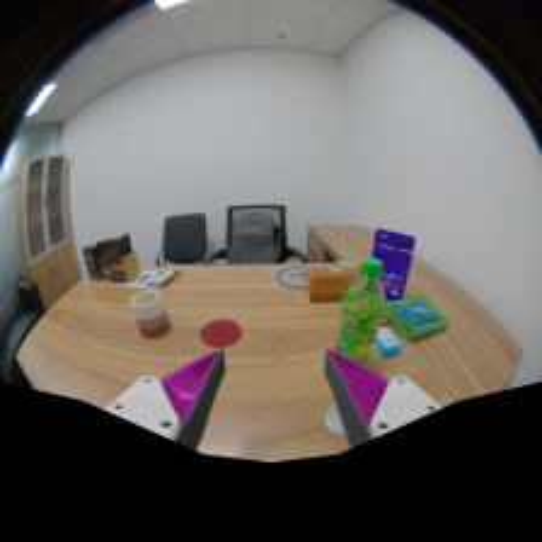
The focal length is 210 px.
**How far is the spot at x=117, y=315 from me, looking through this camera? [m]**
0.45 m

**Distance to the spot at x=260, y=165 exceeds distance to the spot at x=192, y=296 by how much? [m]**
1.03 m

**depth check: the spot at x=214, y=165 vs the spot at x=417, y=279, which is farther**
the spot at x=214, y=165

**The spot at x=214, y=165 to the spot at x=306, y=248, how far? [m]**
1.08 m

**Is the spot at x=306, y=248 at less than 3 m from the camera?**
yes

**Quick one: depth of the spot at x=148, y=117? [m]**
1.30 m

